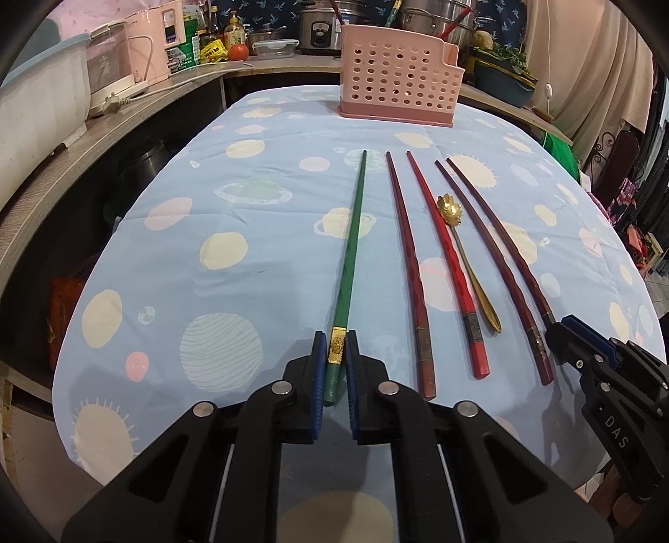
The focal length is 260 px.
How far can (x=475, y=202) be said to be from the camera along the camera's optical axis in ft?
0.699

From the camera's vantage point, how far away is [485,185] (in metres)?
0.232

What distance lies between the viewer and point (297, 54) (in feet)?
2.297

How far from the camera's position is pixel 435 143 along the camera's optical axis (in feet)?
0.932

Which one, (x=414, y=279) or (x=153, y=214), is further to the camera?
(x=153, y=214)

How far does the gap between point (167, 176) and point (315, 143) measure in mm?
173

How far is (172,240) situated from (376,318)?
15.9cm

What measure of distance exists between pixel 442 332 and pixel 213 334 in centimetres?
12.9

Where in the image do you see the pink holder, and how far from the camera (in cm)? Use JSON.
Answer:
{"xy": [397, 79], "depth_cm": 27.9}

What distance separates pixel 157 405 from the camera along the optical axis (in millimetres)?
100

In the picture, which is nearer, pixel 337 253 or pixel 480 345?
pixel 480 345

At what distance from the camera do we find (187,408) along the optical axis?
0.334ft

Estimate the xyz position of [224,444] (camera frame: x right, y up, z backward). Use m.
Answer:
(-0.034, -0.053, -0.060)

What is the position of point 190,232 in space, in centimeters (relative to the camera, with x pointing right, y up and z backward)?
(-11.1, 3.0, -17.4)

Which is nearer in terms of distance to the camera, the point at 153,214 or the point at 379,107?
the point at 153,214

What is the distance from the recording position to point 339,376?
0.387 feet

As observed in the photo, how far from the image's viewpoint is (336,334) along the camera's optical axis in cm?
13.1

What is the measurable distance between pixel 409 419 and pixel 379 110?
38.0 cm

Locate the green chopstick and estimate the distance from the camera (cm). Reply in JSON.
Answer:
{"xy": [351, 247], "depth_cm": 16.9}
